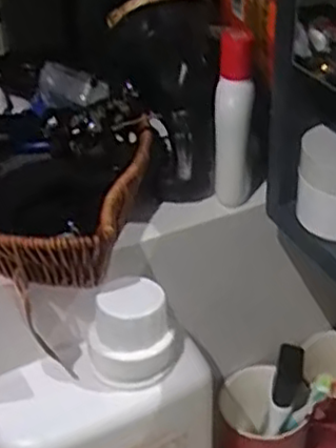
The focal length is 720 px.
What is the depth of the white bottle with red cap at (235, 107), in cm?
53.3
